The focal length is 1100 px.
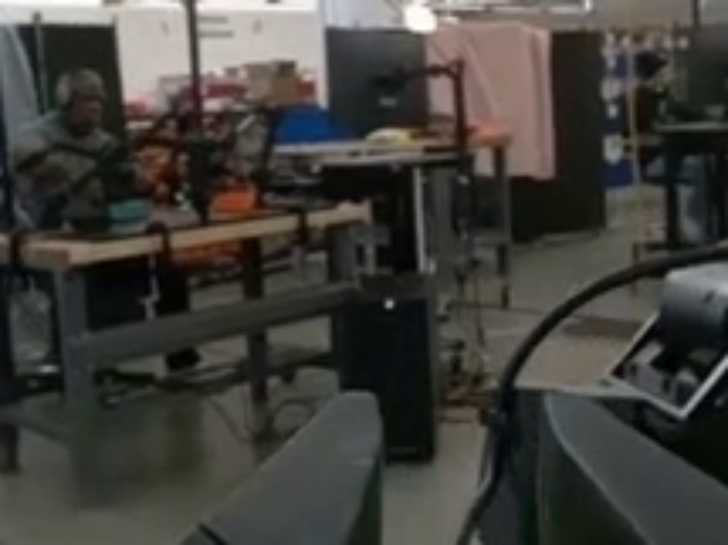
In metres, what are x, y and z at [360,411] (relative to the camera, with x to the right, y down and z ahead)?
(0.000, 0.012, 0.098)

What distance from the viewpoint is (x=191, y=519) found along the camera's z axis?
11.572 feet

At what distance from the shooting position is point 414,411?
3.974 m

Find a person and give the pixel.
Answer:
(76,150)

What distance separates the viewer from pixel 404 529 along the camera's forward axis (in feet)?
10.836

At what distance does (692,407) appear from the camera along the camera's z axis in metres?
0.444

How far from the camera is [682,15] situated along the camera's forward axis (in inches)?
223.39

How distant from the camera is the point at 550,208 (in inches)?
220.90

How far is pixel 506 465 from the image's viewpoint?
482 mm

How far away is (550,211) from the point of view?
221.05 inches
